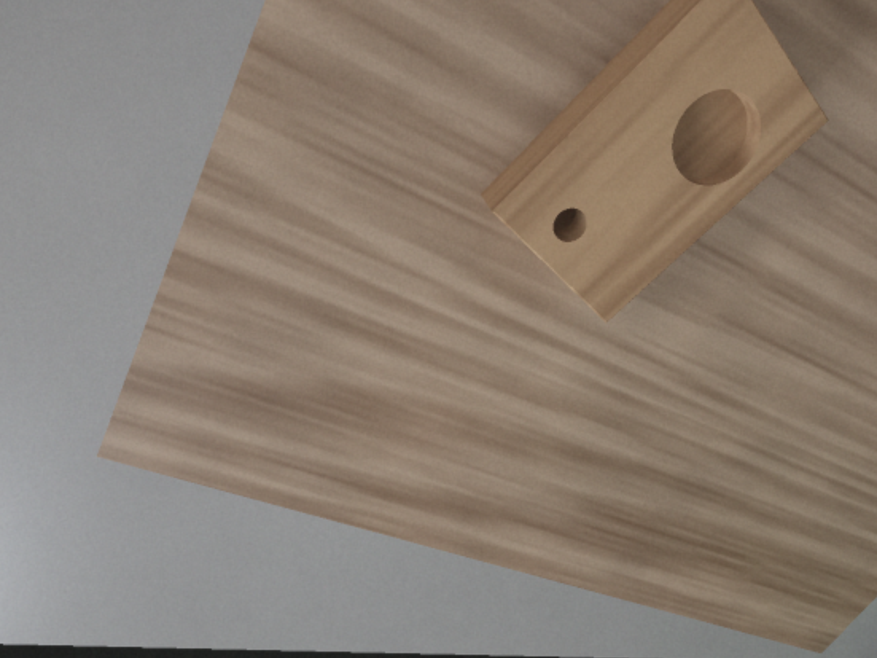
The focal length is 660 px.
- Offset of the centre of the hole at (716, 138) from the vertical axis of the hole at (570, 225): 4.2 cm
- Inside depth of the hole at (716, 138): 0.6 cm
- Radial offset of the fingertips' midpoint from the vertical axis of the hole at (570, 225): 5.8 cm
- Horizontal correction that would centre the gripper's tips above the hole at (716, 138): 9.8 cm
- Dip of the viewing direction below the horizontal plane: 62°
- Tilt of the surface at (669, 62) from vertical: 90°
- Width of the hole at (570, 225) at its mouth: 0.9 cm
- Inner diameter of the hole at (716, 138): 2.3 cm
